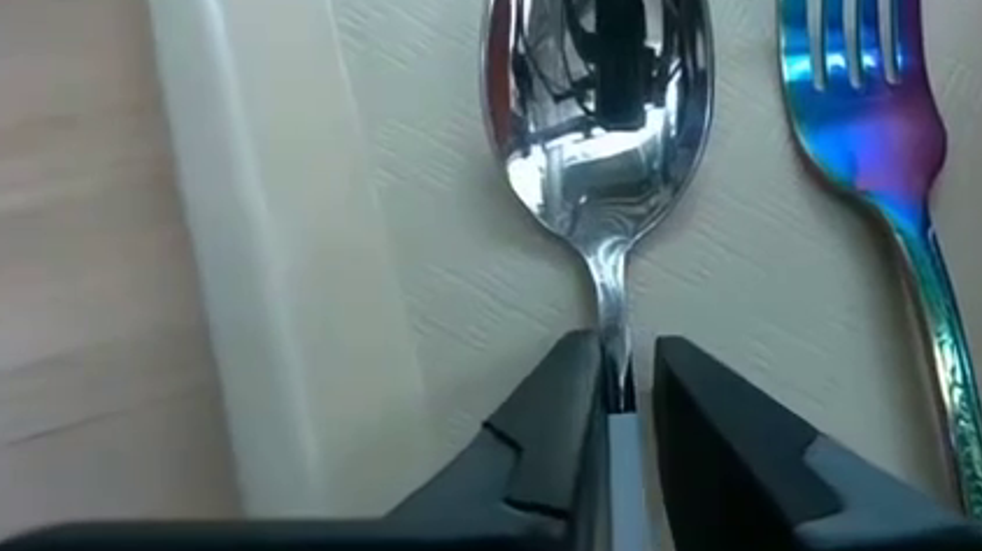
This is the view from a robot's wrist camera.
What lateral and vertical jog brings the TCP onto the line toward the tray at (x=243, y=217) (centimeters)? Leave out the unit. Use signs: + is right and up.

(-5.7, 2.2)

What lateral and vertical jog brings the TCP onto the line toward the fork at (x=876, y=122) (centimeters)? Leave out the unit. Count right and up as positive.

(4.0, 3.2)

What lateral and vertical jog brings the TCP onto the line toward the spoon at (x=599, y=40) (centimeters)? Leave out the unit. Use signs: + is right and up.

(-0.6, 4.5)

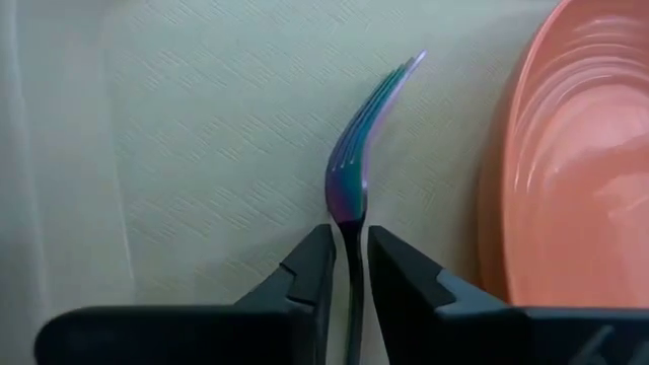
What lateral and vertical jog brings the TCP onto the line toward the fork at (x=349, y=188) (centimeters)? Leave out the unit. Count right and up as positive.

(-0.3, 1.8)

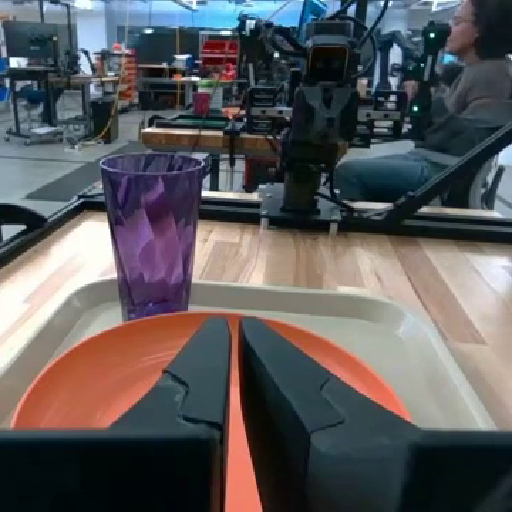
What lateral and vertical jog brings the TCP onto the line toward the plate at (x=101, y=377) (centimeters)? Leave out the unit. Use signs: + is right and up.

(-8.3, -13.6)

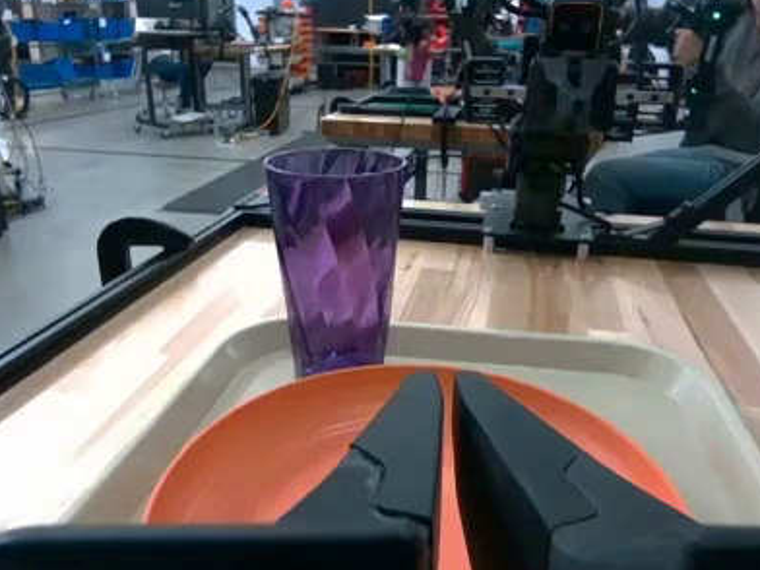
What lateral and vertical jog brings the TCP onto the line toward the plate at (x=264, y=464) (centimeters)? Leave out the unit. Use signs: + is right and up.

(-8.4, -14.1)

